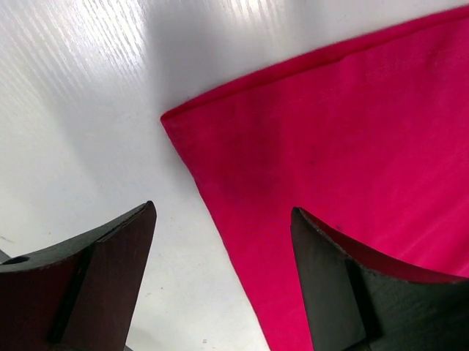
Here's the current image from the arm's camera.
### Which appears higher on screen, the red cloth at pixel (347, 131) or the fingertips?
the red cloth at pixel (347, 131)

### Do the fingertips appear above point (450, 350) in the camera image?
yes

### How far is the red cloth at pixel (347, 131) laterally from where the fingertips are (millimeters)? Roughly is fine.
right by 83 mm

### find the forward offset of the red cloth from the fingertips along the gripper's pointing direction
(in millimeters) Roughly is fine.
68 mm

